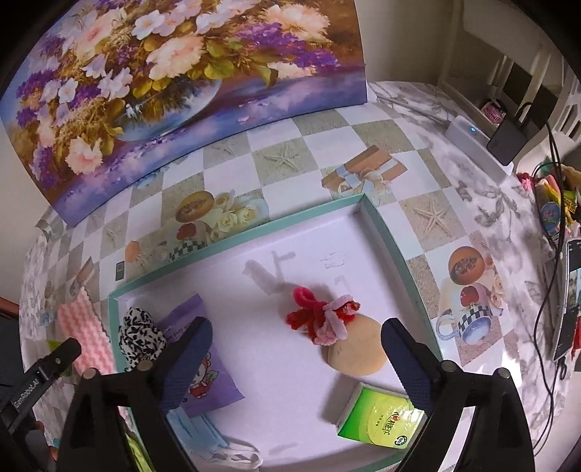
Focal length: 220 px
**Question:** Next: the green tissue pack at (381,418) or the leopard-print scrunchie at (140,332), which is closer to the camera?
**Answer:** Going with the green tissue pack.

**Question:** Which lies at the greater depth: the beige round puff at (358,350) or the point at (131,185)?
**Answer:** The point at (131,185) sits farther back.

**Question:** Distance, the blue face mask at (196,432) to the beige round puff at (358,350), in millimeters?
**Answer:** My estimate is 163 millimeters.

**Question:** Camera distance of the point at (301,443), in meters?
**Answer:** It's roughly 0.146 meters from the lens.

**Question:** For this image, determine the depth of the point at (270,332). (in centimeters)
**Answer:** Roughly 18.4 centimeters from the viewpoint.

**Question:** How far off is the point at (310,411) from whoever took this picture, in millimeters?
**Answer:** The depth is 157 millimeters.

